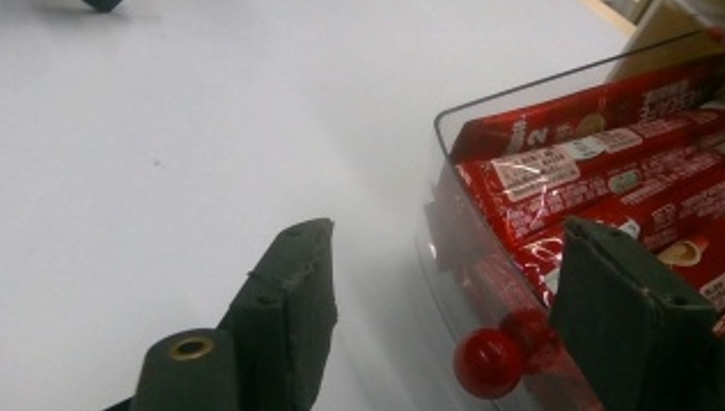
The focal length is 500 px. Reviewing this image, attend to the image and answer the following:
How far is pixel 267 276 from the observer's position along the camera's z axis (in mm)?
79

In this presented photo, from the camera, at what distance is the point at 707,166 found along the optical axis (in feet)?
0.497

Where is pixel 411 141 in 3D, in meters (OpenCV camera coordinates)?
(0.024, -0.031, 0.241)

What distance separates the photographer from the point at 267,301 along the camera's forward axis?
0.072 metres

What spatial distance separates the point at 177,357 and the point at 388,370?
105 mm

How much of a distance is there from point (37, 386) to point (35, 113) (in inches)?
4.49

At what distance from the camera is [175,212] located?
0.186 m

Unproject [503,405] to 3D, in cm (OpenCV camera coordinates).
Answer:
(4.5, 6.3, 15.2)

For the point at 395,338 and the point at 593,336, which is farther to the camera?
the point at 395,338

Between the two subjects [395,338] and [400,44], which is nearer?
[395,338]

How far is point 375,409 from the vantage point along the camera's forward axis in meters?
0.150

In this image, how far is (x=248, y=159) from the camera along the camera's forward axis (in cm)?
21.1

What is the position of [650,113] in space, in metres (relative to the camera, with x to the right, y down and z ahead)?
(0.100, -0.032, 0.167)

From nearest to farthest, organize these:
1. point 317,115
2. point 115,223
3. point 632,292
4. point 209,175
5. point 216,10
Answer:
point 632,292
point 115,223
point 209,175
point 317,115
point 216,10

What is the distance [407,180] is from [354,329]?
0.260 feet

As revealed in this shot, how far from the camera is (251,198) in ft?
0.647

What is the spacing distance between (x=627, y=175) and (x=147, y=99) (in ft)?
0.631

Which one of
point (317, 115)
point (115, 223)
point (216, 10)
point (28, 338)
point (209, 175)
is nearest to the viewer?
point (28, 338)

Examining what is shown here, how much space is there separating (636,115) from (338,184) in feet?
0.380

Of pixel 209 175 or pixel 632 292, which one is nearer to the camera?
pixel 632 292

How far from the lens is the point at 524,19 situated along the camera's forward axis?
0.362 meters

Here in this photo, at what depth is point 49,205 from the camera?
0.177 metres

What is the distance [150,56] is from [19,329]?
0.467ft
